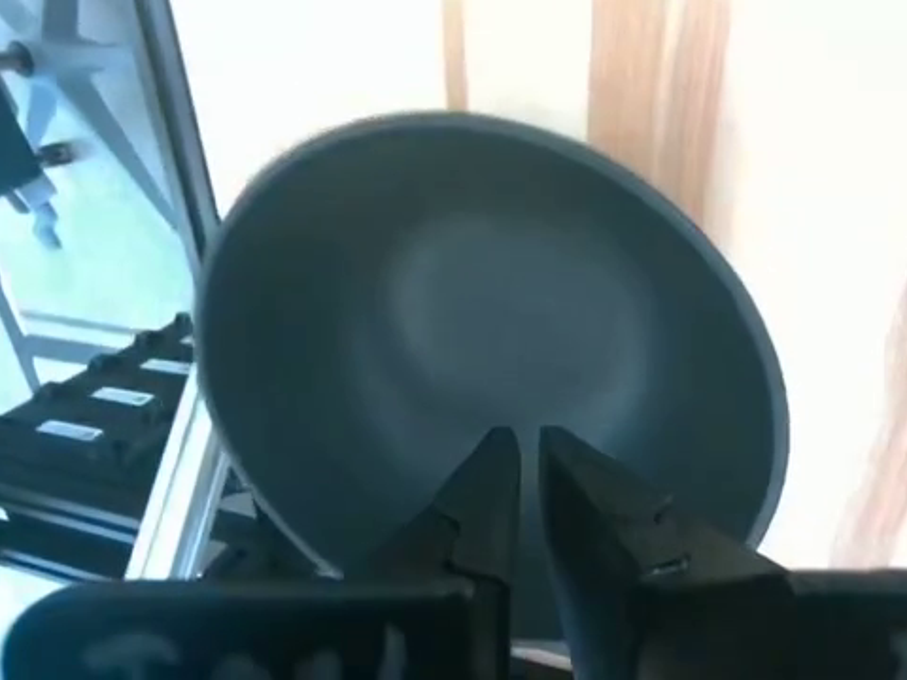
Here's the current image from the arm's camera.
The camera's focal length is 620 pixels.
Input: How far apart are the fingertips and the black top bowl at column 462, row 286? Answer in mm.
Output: 90 mm
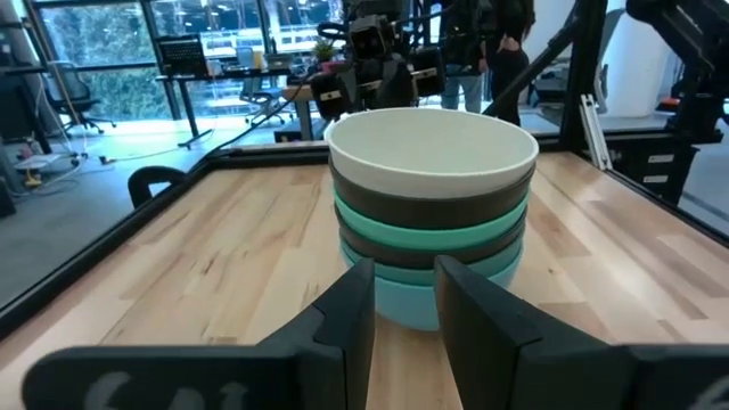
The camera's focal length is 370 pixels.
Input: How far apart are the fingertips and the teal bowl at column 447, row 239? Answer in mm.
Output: 123 mm
